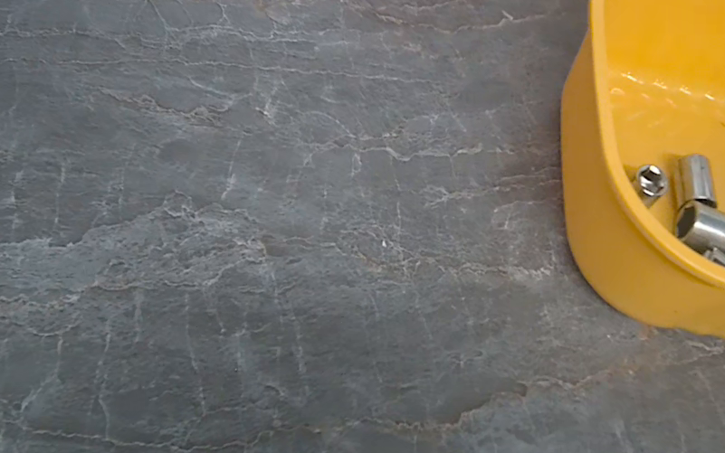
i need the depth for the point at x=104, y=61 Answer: Its depth is about 28.2 cm.
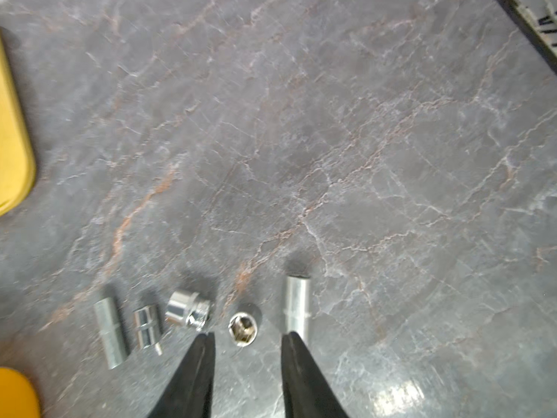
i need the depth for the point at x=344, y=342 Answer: Its depth is about 18.4 cm.
